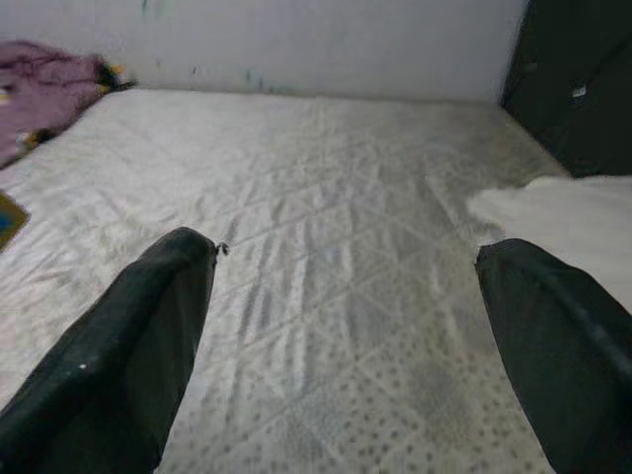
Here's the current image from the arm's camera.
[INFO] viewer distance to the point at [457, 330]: 54.5cm
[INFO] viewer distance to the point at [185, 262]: 8.1cm
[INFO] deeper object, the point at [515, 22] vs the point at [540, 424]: The point at [515, 22]
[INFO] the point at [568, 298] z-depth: 7.1cm
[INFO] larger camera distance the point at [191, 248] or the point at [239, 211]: The point at [239, 211]
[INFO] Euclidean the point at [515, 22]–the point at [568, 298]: 140.6cm
